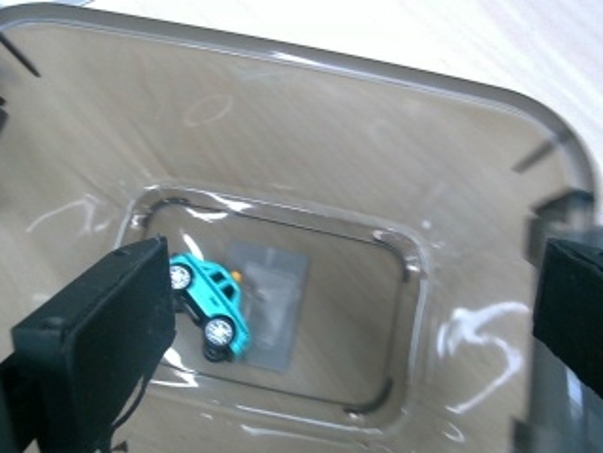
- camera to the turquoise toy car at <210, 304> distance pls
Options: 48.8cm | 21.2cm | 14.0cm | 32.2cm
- 21.2cm
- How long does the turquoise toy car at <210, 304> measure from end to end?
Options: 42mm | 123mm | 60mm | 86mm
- 60mm
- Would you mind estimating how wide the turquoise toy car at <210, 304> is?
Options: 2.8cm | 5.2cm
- 2.8cm
